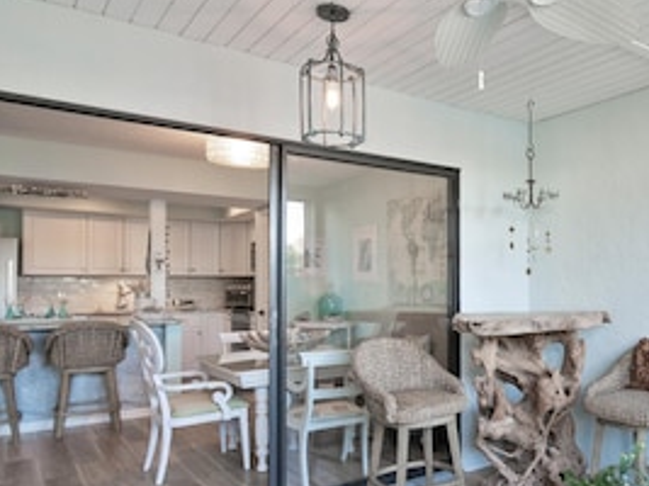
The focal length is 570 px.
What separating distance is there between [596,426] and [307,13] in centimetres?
255

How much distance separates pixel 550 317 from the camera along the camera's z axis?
9.53ft

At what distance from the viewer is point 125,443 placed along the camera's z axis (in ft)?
16.6

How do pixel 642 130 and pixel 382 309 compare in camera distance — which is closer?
pixel 642 130

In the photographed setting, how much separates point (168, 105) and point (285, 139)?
1.78 ft

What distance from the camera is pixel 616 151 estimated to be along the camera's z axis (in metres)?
3.18

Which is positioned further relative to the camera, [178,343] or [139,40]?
[178,343]

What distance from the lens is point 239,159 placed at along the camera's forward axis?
152 inches

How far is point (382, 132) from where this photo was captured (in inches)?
137

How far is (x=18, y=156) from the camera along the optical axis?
214 inches

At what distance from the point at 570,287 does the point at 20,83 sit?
9.81 ft

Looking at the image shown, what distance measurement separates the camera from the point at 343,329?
137 inches

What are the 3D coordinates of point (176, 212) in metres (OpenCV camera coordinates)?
(-1.48, -0.32, 7.29)

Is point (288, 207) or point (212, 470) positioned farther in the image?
point (212, 470)

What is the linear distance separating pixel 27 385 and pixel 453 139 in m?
4.24

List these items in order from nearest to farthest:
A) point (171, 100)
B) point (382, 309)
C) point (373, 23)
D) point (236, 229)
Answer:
point (373, 23)
point (171, 100)
point (382, 309)
point (236, 229)

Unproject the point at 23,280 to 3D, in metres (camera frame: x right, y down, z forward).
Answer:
(-2.77, 0.41, 6.92)

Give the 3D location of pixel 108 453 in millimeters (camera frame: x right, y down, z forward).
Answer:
(-1448, 1568, 4809)

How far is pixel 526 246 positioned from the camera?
386cm

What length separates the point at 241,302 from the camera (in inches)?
299

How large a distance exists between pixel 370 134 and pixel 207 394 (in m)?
2.07

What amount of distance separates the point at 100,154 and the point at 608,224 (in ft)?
13.9

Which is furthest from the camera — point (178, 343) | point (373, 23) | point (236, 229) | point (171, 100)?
point (236, 229)
